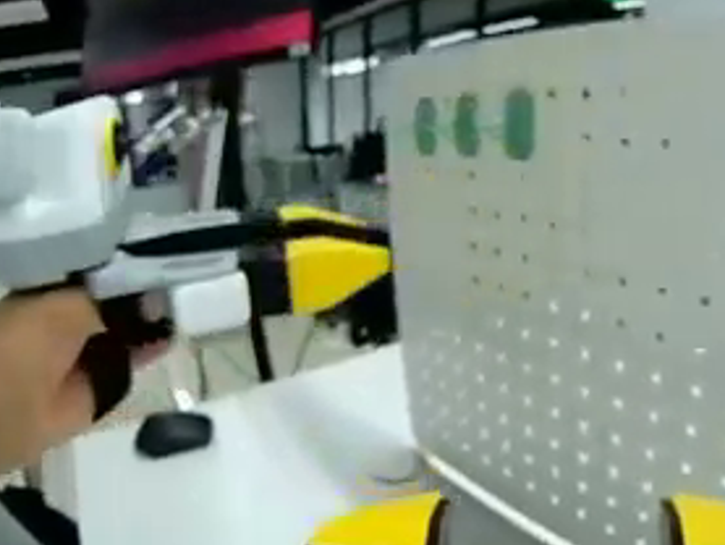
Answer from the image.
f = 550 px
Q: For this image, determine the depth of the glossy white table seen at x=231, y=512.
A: 47.6 cm
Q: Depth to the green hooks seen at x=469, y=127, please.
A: 36.0 cm
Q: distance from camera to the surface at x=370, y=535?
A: 9.4 cm
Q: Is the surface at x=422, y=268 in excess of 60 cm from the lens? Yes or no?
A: no
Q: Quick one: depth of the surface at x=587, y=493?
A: 33.2 cm
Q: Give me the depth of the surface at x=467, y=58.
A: 34.9 cm
